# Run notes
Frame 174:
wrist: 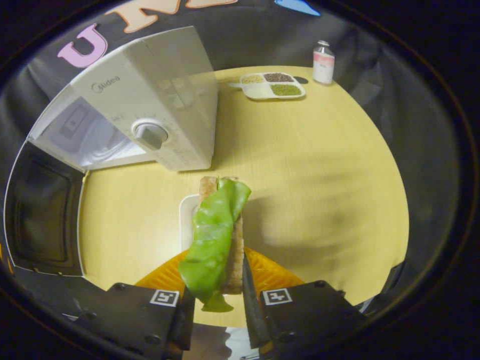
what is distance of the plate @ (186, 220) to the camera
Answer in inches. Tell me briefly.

7.9 inches, roughly.

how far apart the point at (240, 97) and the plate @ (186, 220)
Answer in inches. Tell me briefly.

roughly 12.7 inches

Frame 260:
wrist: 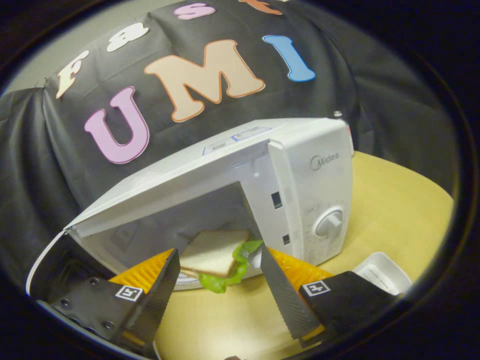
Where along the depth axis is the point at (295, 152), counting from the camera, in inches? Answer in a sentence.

That's 5.1 inches.

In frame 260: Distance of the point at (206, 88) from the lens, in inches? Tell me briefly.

17.9 inches from the camera.

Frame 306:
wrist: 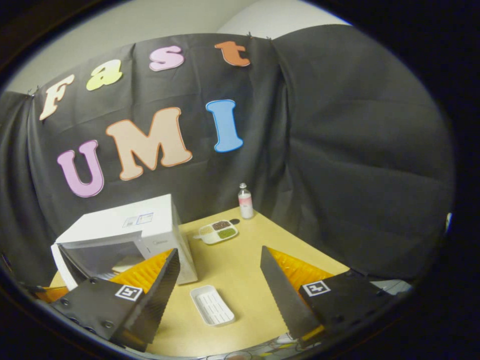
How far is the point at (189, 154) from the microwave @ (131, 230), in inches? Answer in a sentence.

My estimate is 19.4 inches.

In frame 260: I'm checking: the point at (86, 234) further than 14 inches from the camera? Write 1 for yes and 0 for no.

0

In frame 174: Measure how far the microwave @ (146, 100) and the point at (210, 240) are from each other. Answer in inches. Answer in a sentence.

It comes to 5.6 inches.

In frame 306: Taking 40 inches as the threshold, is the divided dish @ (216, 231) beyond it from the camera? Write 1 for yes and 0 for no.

0

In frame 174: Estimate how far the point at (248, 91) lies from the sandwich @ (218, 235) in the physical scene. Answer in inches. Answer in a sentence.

I'd say 14.2 inches.

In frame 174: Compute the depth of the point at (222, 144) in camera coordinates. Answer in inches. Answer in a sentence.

The depth is 10.9 inches.

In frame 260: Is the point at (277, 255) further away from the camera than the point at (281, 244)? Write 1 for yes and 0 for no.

0

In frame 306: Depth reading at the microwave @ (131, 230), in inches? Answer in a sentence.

The depth is 12.3 inches.

